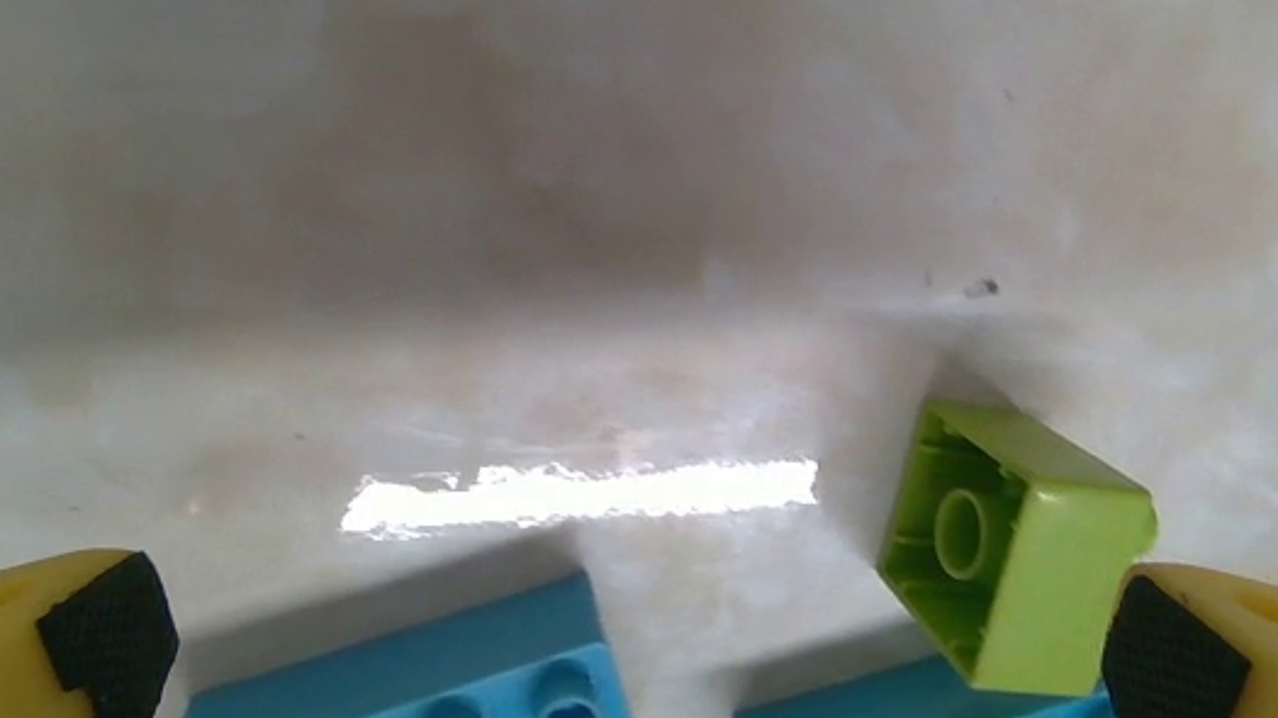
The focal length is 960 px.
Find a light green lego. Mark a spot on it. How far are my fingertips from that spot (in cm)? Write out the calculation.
Where the fingertips would meet: at (634, 605), depth ≈ 9.4 cm
Light green lego: at (1013, 548), depth ≈ 12.6 cm
Ahead = object depth - fingertip depth = 12.6 - 9.4 = 3.2 cm
Right of the fingertips ≈ 5.1 cm
Down from the fingertips ≈ 0.5 cm
Distance = √(ahead² + right² + down²) = √(3.2² + 5.1² + 0.5²) = 6.0 cm
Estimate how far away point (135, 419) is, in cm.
13.5
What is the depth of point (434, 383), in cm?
14.1
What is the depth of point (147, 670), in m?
0.092
